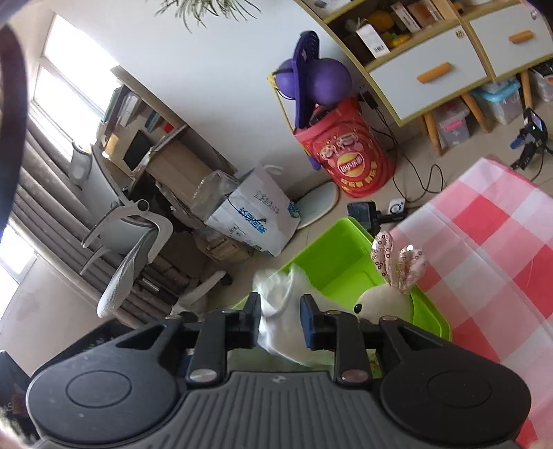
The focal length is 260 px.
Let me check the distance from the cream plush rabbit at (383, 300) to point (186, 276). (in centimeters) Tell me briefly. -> About 159.1 centimeters apart.
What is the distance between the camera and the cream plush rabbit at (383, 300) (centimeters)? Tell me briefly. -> Looks like 17.9 centimeters.
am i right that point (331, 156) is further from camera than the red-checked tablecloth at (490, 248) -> yes
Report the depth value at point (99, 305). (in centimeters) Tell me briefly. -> Around 101.6 centimeters.
